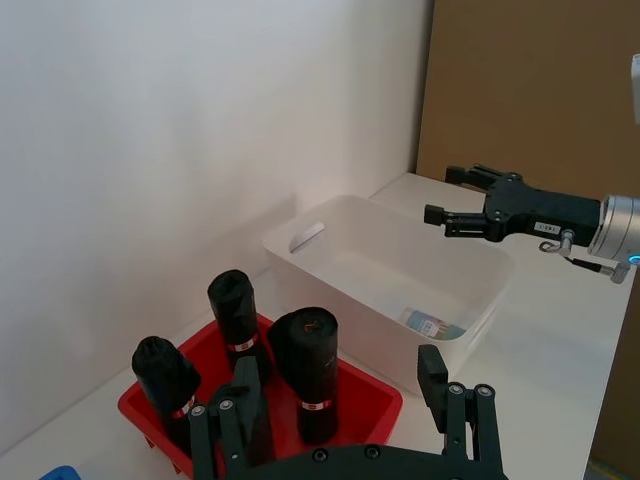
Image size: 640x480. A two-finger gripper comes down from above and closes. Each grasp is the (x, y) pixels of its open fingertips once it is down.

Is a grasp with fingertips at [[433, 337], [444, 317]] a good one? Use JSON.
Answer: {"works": true}

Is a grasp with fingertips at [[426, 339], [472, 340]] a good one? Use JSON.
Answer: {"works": false, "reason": "blocked"}

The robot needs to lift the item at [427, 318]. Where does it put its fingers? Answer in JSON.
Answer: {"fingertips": [[430, 337], [439, 316]]}

